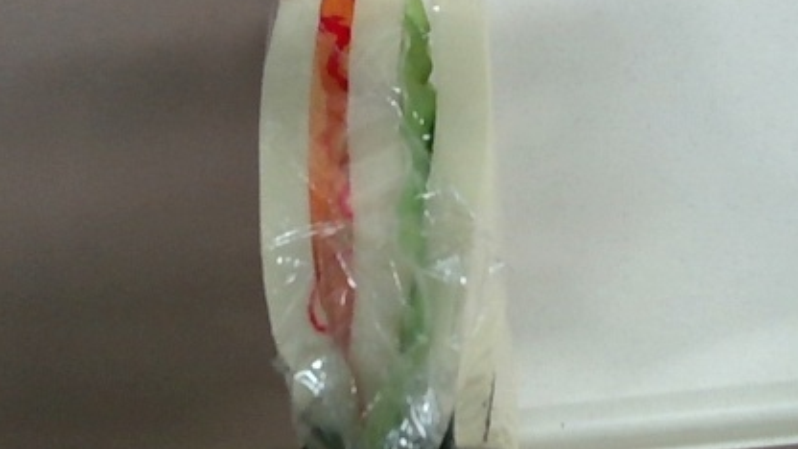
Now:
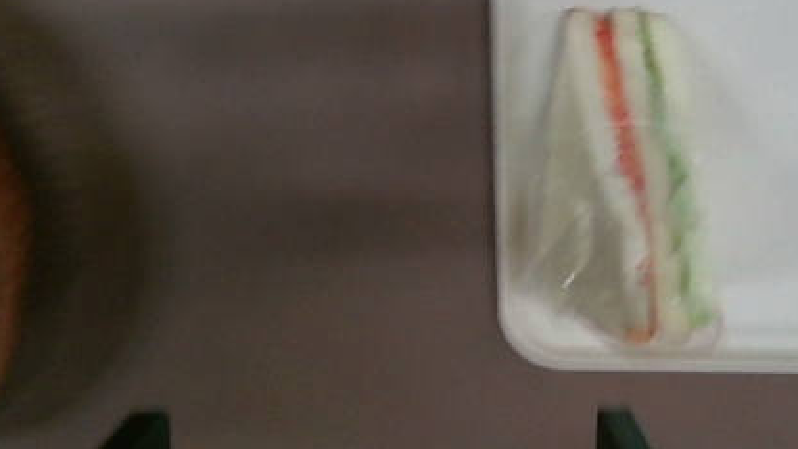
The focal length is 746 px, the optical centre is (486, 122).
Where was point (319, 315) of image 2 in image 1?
[144, 438]
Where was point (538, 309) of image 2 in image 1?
hidden
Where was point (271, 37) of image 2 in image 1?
[19, 69]
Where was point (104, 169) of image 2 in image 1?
out of view
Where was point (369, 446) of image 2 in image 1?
out of view
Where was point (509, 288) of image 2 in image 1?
hidden
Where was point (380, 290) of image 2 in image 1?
[220, 396]
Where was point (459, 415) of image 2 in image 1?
out of view
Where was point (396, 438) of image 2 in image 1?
out of view
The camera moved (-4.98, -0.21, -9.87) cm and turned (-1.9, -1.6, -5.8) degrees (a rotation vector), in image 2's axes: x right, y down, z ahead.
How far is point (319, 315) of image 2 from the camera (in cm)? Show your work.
Match in image 1: (144, 438)
Lens distortion: small
Corrected for the turn = (144, 438) rotated by (1.9, 1.6, 5.8) degrees = (145, 371)
Parallax in x = 145 - 319 = -174 px
Pixels from centre = 145 - 486 = -341 px
Depth = (focal length * move right - pixels from centre * move ahead) / parallax = (746 * (-4.98) - (-341) * (-9.87)) / (-174) = (-3715.08 - 3365.67) / (-174) = -7080.75 / (-174) = 40.7 cm
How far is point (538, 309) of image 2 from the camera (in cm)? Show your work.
Match in image 1: hidden, so can't triangulate
Depth by eye: about 38.6 cm
